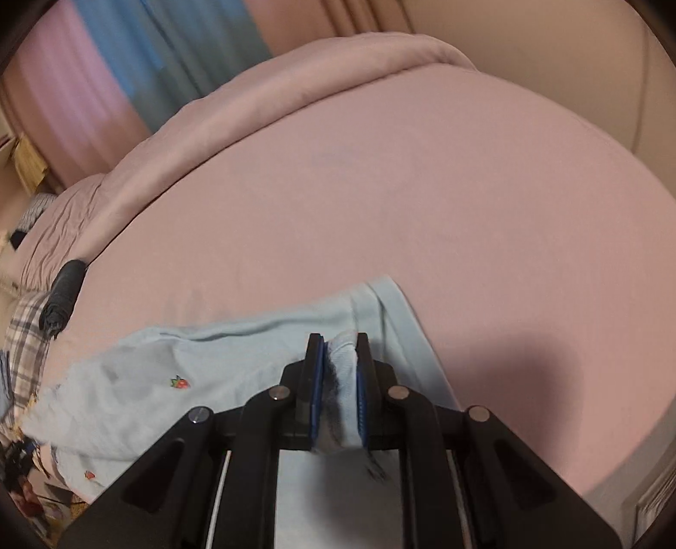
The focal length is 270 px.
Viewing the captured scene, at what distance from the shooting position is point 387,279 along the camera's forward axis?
0.567 feet

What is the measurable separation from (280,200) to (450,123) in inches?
8.98

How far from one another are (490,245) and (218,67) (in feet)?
4.429

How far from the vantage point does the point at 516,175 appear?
0.608 feet

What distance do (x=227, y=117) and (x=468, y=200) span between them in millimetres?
528

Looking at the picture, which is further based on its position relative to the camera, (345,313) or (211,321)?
(211,321)

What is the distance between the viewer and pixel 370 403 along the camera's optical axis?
2.94 inches

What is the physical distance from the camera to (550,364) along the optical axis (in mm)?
104

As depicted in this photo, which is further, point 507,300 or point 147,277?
point 147,277

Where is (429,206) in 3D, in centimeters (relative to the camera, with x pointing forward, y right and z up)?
(20.0, 7.4, 5.5)

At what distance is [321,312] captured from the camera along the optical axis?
0.575 feet

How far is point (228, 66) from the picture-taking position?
86.0cm

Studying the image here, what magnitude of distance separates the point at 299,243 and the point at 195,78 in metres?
1.274

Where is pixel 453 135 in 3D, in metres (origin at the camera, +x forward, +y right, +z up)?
(0.248, 0.130, 0.158)

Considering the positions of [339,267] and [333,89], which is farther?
[333,89]

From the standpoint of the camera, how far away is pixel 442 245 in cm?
17.6

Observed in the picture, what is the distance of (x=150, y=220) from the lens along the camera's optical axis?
464mm

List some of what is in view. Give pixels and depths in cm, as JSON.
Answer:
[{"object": "pants", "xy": [210, 364], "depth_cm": 17.5}]
